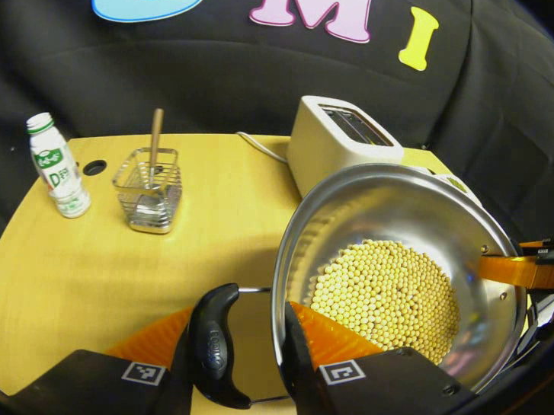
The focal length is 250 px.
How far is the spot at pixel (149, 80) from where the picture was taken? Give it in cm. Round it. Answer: 48 cm
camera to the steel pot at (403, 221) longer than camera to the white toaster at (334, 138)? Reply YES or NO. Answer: NO
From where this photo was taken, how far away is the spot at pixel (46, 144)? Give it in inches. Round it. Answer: 8 in
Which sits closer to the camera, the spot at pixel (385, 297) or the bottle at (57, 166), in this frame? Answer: The spot at pixel (385, 297)
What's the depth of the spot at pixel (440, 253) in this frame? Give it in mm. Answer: 238 mm
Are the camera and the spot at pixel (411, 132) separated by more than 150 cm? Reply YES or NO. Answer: NO
